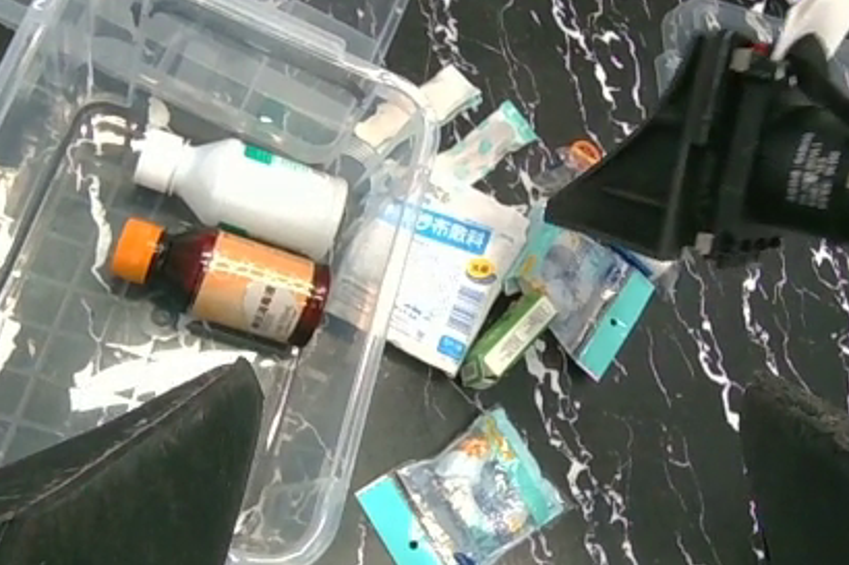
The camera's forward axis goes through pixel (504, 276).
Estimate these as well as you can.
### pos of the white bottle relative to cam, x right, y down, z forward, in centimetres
[-13.2, -4.5, 39.4]

